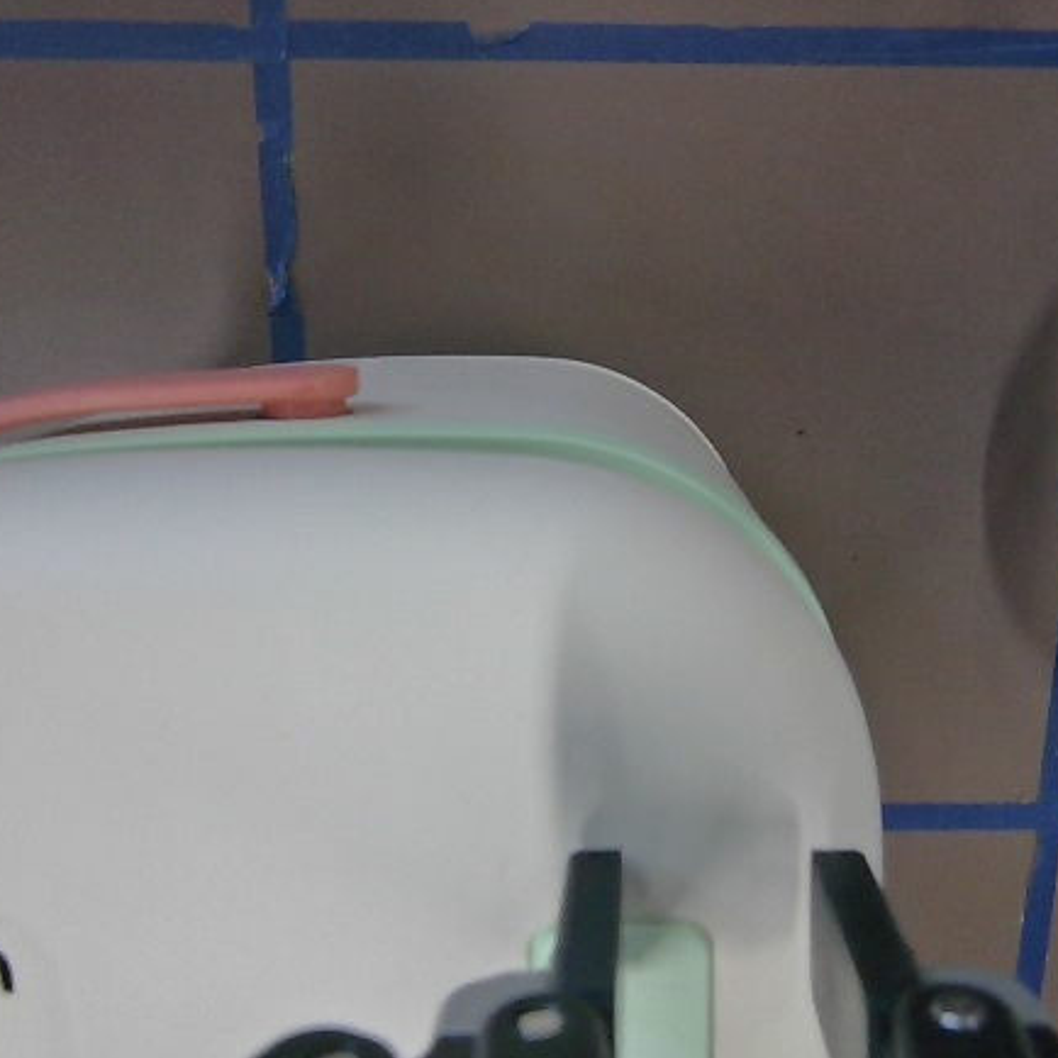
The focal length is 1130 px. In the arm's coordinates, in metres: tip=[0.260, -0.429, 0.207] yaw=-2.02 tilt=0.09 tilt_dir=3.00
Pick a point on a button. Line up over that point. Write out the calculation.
Button: at (664, 964)
Going straight down, the gripper lands at: (710, 891)
Offset right in the picture ≈ -0.007 m
Offset up in the picture ≈ -0.010 m
Picture right, in the arm's axes = (cos(yaw), sin(yaw)) = (cos(-2.02), sin(-2.02)) = (-0.434, -0.901)
Picture up, in the arm's axes = (-sin(yaw), cos(yaw)) = (0.901, -0.434)
Move = offset right × picture right + offset up × picture up = -0.007 × (-0.434, -0.901) + (-0.010) × (0.901, -0.434) = (-0.006, 0.011) m
Target = tip + move = (0.260, -0.429) + (-0.006, 0.011) = (0.254, -0.418) m
Distance to move = √((-0.006)² + 0.011²) = 0.013 m
Lined up already (within 0.02 m)? 0.013 < 0.02, so yes
